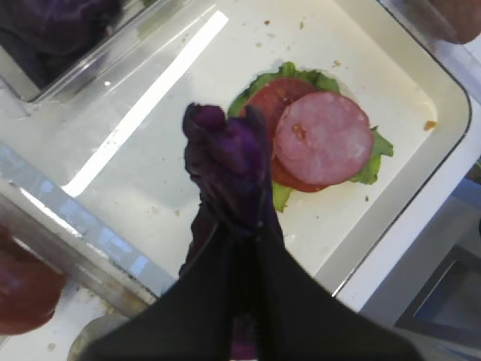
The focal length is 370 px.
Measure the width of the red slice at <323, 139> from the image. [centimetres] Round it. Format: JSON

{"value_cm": 6}

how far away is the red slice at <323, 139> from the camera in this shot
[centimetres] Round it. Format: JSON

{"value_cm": 24}

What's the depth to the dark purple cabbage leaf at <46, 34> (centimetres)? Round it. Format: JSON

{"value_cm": 23}

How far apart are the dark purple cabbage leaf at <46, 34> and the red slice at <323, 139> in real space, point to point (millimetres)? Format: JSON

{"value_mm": 185}

